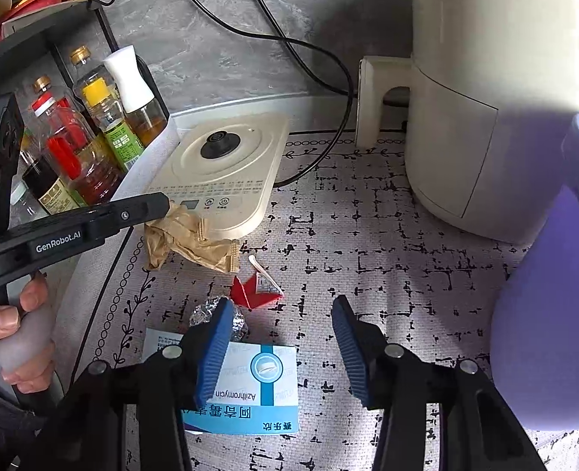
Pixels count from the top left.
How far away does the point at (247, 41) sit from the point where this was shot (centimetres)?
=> 29.2
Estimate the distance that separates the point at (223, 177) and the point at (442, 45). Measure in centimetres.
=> 25.4
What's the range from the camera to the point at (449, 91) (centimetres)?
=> 14.1
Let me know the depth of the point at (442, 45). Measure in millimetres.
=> 123
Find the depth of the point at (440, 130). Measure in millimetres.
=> 172
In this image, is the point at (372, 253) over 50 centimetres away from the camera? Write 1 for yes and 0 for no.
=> 0
